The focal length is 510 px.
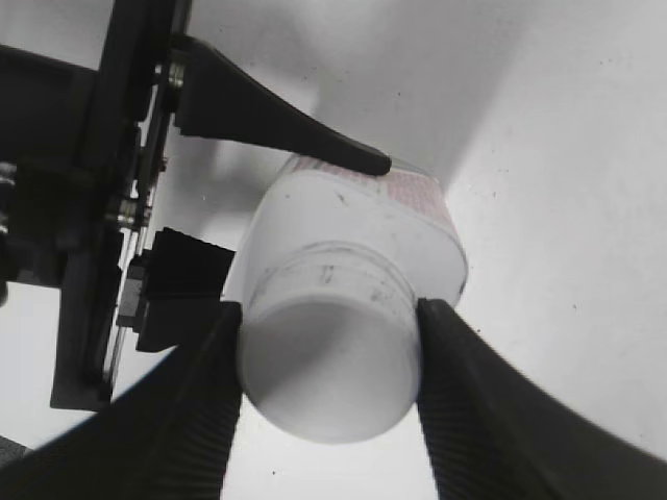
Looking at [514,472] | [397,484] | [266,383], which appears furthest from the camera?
[397,484]

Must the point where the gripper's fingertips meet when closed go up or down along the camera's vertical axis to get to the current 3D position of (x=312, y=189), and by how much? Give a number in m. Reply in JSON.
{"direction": "up", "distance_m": 0.036}

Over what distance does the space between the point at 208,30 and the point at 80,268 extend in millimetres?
114

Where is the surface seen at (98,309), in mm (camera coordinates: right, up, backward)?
(-73, -24, -159)

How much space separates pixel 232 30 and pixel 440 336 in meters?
0.16

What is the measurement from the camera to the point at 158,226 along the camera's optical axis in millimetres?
237

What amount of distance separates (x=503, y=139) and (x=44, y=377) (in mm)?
260

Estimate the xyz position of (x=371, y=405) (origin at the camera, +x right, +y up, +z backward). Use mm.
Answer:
(7, -36, -105)

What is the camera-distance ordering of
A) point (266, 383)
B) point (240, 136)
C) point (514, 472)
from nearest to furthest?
point (514, 472), point (266, 383), point (240, 136)

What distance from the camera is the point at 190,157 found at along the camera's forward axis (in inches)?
8.83

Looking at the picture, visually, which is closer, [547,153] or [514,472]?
[514,472]

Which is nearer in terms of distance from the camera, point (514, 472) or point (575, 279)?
point (514, 472)

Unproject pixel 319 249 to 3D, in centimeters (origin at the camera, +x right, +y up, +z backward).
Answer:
(-0.4, -0.4, -11.3)

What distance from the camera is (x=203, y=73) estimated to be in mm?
136

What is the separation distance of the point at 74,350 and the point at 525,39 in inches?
7.50

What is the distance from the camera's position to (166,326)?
0.16 m

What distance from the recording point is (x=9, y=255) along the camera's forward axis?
0.14 m

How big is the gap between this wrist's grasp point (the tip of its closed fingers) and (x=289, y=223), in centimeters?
2.9

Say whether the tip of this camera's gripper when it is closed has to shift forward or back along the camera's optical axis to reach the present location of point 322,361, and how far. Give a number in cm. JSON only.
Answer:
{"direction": "back", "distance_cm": 1.9}

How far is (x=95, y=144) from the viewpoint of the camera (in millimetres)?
129

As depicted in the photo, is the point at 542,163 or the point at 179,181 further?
the point at 179,181

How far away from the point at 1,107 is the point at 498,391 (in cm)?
13.0

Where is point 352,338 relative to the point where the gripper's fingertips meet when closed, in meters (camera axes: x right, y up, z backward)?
(0.004, 0.004, 0.021)

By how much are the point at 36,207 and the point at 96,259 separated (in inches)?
0.91

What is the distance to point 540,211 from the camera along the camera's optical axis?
0.701 feet

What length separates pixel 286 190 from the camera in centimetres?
12.6

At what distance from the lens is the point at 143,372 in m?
0.27
